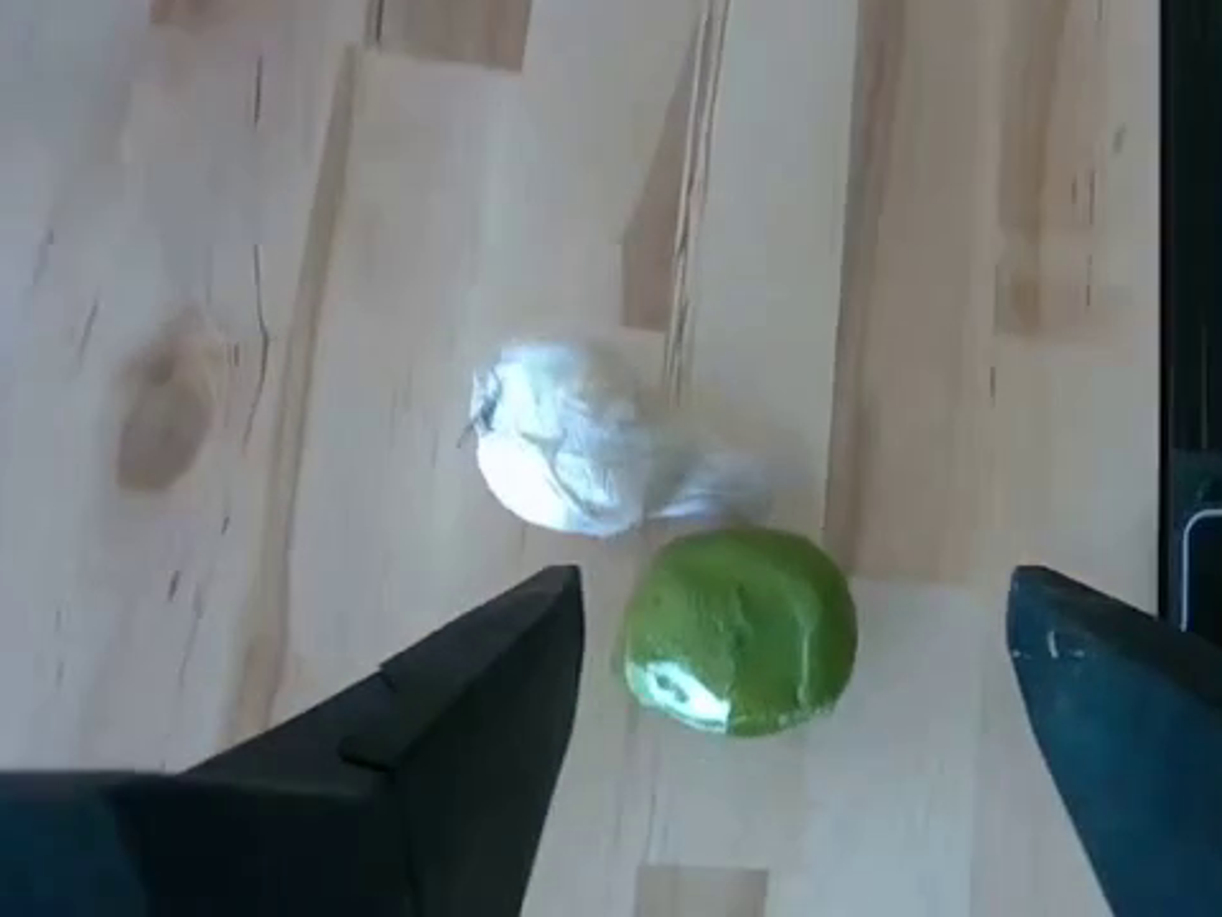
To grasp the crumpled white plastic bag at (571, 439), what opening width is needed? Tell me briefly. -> Best guess: 3.6 cm.
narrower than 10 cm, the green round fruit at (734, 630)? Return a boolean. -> True
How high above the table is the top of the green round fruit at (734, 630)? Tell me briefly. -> It reaches 4.0 cm.
